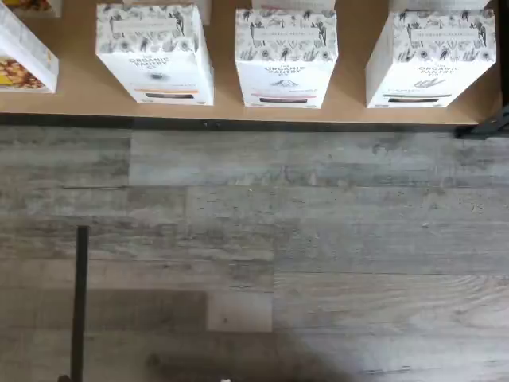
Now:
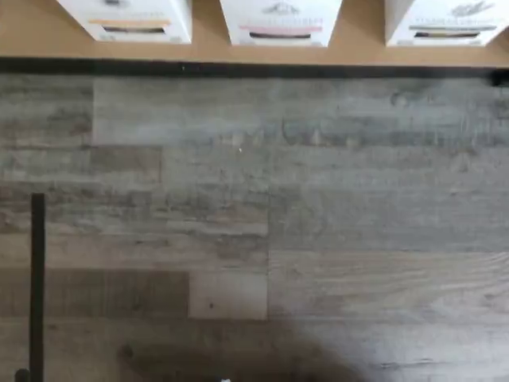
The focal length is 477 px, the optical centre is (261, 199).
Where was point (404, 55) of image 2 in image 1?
[381, 115]
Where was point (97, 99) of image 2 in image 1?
[134, 148]
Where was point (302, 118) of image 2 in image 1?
[301, 164]
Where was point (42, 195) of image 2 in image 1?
[86, 227]
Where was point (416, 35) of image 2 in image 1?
[389, 100]
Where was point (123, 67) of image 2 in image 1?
[157, 123]
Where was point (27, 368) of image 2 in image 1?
[68, 375]
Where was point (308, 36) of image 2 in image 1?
[305, 101]
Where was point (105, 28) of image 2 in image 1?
[147, 94]
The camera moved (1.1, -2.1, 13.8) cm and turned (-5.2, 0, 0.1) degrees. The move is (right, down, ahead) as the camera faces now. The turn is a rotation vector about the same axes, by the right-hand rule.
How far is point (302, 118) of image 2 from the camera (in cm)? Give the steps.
In image 1: (301, 164)
Lens distortion: small
Corrected for the turn = (301, 164) rotated by (5.2, 0, -0.1) degrees = (301, 120)
Shift in y = 120 - 118 = 2 px, too small to triangulate
Estimated depth ≈ 66.2 cm
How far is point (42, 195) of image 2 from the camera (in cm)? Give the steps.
In image 1: (86, 227)
Lens distortion: small
Corrected for the turn = (86, 227) rotated by (5.2, 0, -0.1) degrees = (86, 184)
Shift in x = 86 - 42 = 44 px
Pixels from centre = 86 - 261 = -175 px
Depth = (focal length · move right - pixels from centre · move ahead) / shift = (477 · 1.1 - (-175) · 13.8) / 44 = (524.7 - (-2415)) / 44 = 2939.7 / 44 = 66.8 cm
